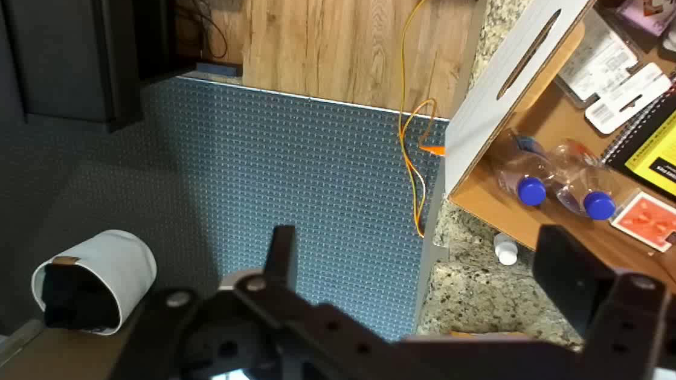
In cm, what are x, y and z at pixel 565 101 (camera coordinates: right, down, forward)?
(33.0, -12.9, 64.7)

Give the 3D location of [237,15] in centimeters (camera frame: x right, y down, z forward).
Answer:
(-35.3, -61.4, 157.2)

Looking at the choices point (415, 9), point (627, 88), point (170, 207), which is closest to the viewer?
point (627, 88)

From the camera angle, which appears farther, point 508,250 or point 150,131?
point 150,131

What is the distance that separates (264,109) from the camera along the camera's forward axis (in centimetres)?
167.6

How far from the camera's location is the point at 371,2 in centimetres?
147.4

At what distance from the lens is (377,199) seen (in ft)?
5.67

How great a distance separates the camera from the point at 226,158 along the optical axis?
1.79 m

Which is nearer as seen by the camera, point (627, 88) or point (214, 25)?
point (627, 88)

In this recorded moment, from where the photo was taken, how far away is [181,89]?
5.601 feet

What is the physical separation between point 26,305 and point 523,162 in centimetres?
277.7

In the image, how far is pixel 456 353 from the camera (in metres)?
0.09

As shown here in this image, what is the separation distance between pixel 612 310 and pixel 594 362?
0.03m

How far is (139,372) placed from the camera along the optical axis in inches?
3.30

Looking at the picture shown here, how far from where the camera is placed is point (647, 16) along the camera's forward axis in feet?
1.76

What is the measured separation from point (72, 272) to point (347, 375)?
204.0 cm

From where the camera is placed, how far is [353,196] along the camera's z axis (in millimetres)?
1744

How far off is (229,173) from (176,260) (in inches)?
22.06

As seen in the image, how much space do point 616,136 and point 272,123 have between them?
124.3 centimetres

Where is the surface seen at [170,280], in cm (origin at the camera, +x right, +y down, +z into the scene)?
(-80.7, 43.3, 211.8)

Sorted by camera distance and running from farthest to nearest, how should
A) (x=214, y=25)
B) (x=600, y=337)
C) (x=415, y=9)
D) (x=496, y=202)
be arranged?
(x=214, y=25) → (x=415, y=9) → (x=496, y=202) → (x=600, y=337)

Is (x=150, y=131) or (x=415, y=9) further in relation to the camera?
(x=150, y=131)
